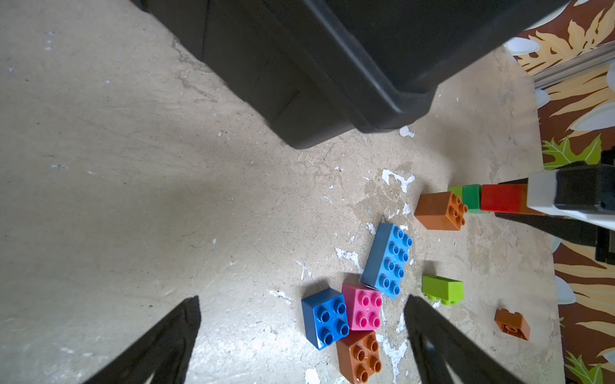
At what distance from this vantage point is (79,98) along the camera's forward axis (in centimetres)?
13.0

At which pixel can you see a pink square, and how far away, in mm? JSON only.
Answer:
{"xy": [362, 308], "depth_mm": 191}

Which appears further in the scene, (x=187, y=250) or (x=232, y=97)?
(x=232, y=97)

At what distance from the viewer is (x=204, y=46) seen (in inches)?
5.71

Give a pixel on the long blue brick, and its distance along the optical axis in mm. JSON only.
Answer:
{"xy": [388, 259], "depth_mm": 213}

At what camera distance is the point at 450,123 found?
343 mm

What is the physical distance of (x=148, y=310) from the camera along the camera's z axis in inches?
5.28

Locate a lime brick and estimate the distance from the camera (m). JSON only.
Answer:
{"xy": [442, 289], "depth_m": 0.243}

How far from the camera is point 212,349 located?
0.488 ft

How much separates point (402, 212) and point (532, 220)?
0.453ft

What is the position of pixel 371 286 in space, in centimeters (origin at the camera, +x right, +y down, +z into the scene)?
(6.4, 9.0, 21.0)

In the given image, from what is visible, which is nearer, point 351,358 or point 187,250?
point 187,250

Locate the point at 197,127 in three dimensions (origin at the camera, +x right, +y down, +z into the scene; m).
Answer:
(-0.080, -0.042, 0.160)

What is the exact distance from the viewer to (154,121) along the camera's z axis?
5.78 inches

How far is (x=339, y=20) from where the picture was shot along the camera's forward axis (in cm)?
8.3

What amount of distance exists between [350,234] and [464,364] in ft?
0.505

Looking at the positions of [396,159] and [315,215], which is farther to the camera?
[396,159]

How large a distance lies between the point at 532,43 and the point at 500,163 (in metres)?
0.382

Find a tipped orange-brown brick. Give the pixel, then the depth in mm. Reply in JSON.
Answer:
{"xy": [510, 323], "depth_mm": 327}

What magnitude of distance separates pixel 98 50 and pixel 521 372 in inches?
26.35

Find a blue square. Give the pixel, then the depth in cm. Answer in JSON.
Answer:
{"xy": [325, 316], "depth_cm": 17.2}

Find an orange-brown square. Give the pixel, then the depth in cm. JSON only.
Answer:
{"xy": [359, 357], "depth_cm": 18.5}

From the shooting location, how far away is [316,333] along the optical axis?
167 millimetres
